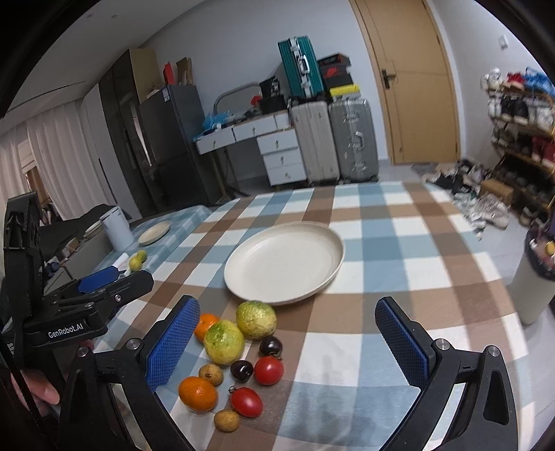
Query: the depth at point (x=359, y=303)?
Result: Around 25.8 centimeters
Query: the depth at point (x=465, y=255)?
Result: Around 25.9 centimeters
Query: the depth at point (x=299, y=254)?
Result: Around 37.1 centimeters
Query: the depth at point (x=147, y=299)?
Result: Around 36.5 centimeters
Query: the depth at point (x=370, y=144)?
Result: Around 156.5 centimeters
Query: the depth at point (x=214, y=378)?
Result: Around 18.8 centimeters
